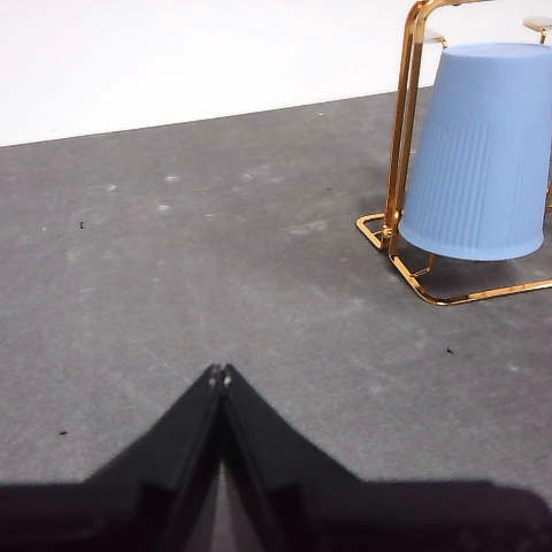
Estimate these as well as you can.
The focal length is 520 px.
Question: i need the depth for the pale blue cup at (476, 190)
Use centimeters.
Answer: 28.7 cm from the camera.

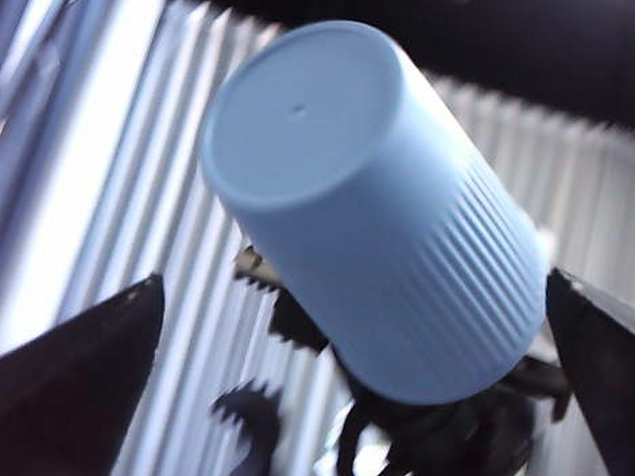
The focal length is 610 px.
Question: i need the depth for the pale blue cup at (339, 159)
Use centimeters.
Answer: 14.6 cm from the camera.

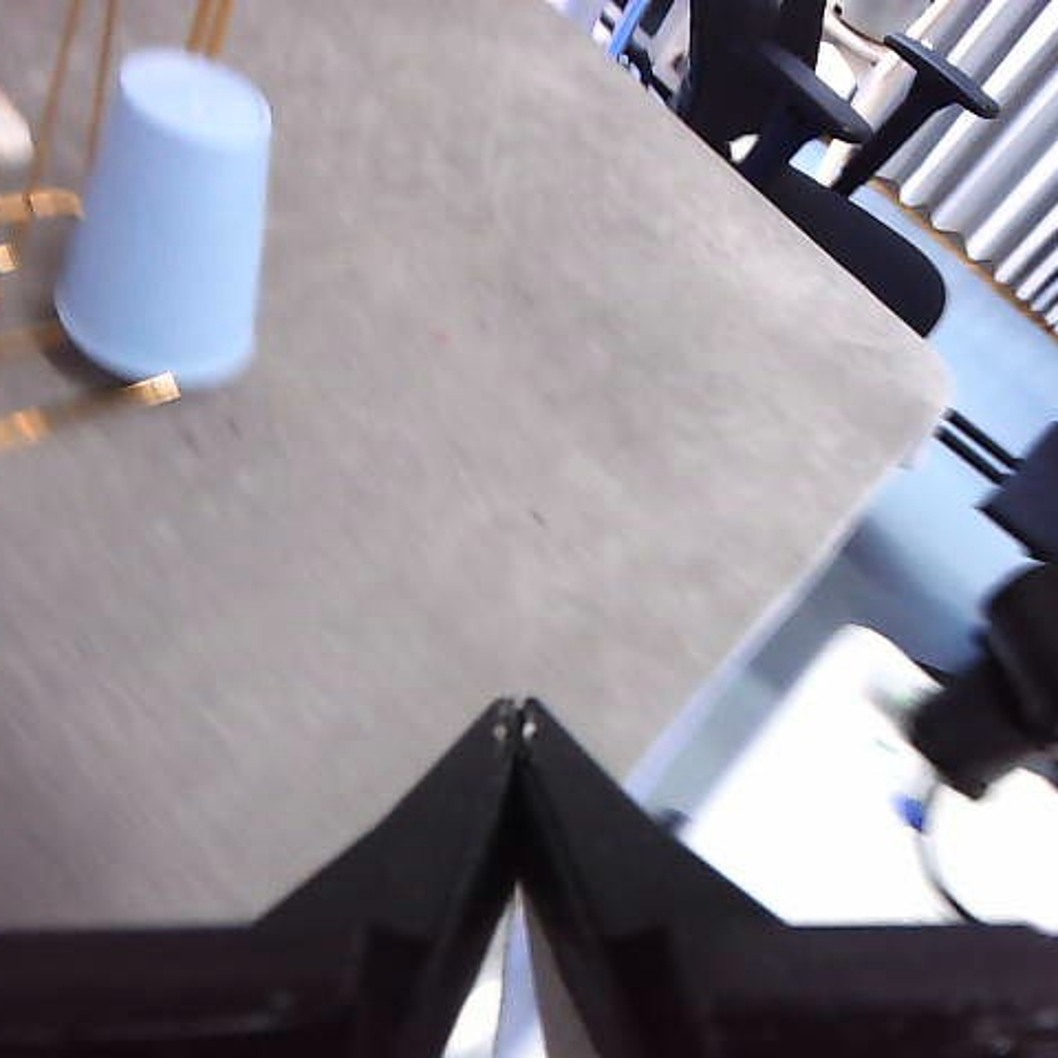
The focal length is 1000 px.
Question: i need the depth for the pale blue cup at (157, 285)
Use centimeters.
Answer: 40.9 cm from the camera.

